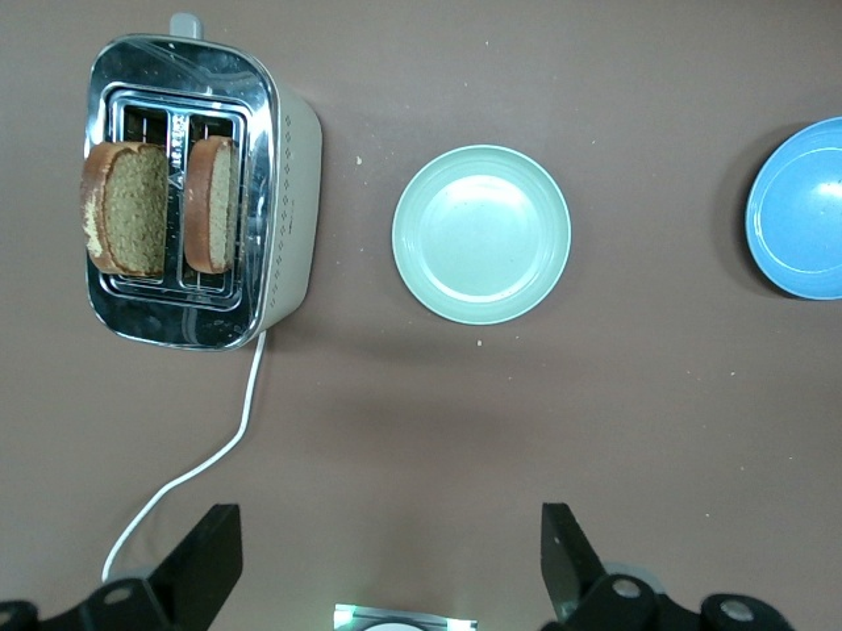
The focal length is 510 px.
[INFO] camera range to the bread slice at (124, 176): 0.384m
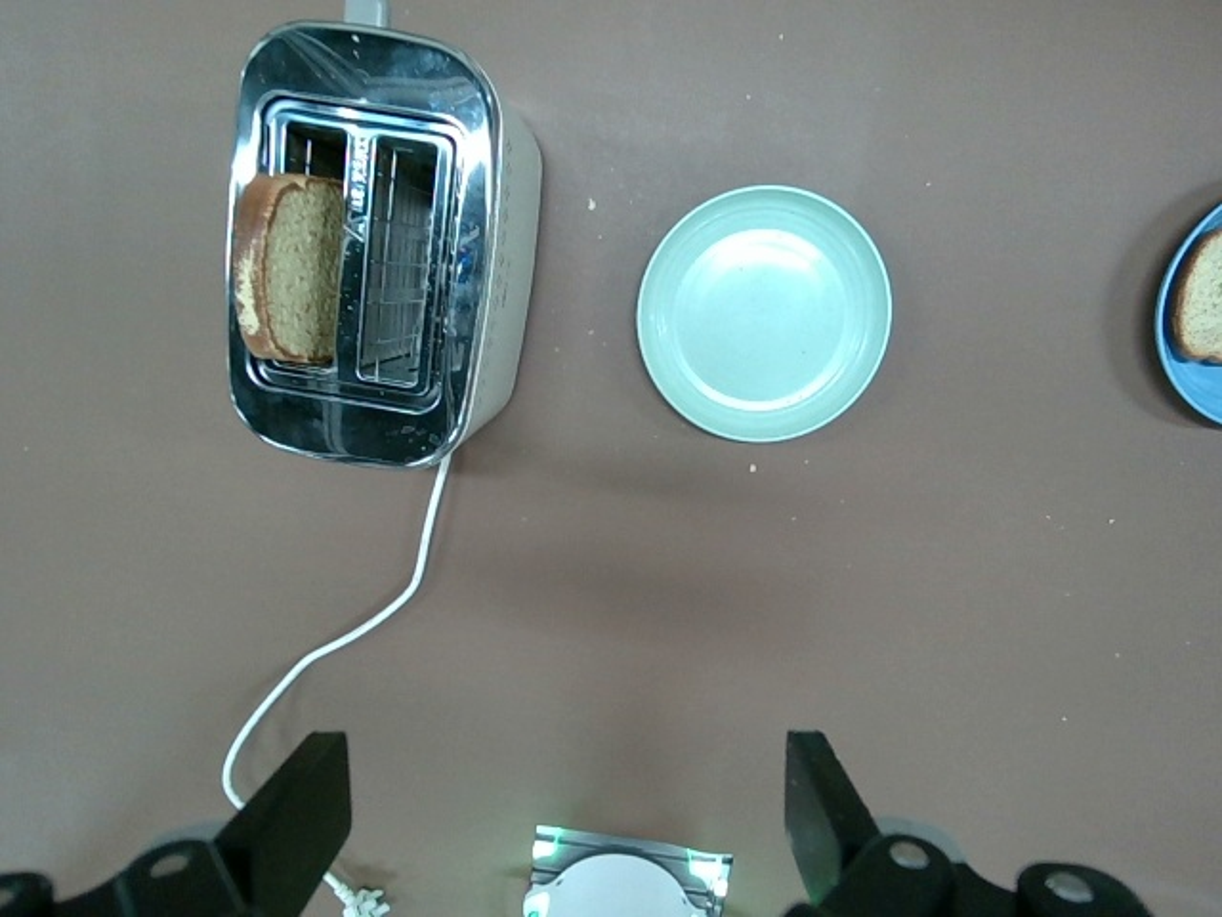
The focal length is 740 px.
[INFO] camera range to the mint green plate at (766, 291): 0.592m
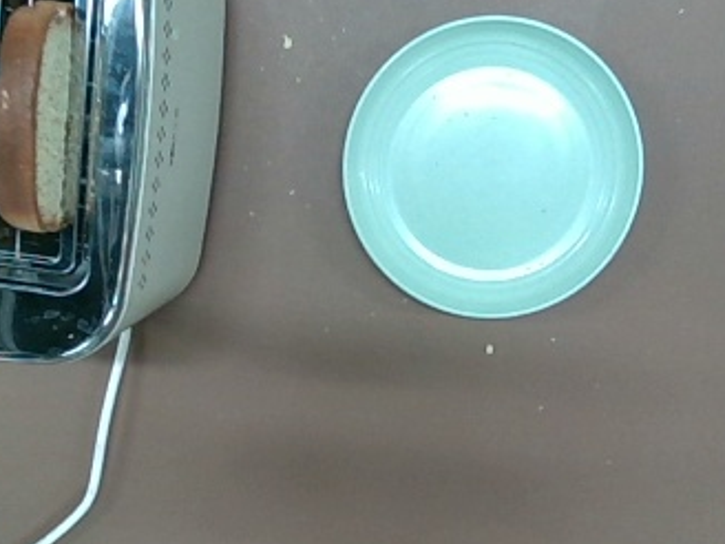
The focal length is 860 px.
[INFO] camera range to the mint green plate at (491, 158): 0.583m
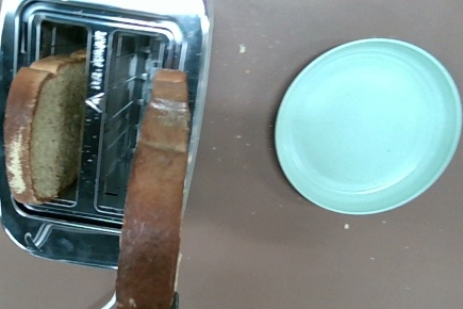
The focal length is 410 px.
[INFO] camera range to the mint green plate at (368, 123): 0.467m
